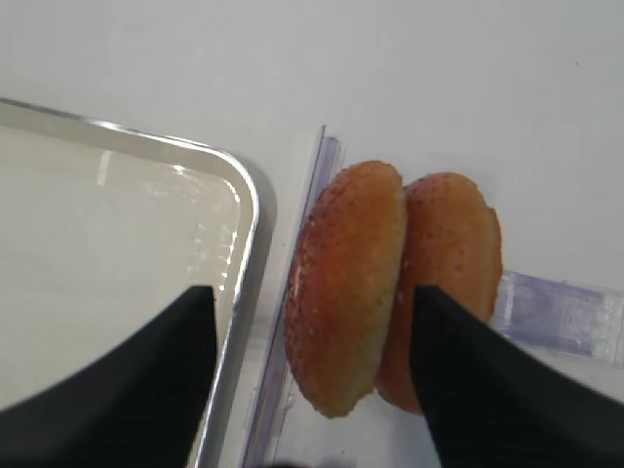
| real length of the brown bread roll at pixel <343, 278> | 3 inches |
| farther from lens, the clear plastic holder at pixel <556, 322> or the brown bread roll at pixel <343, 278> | the clear plastic holder |
